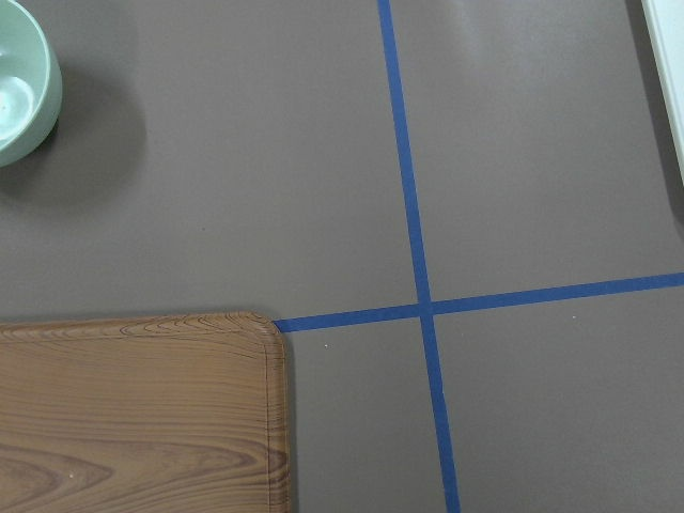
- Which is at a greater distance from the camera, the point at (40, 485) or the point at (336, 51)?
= point at (336, 51)
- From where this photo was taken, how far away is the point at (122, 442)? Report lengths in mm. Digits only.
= 351
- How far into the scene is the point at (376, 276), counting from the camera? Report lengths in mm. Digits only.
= 386
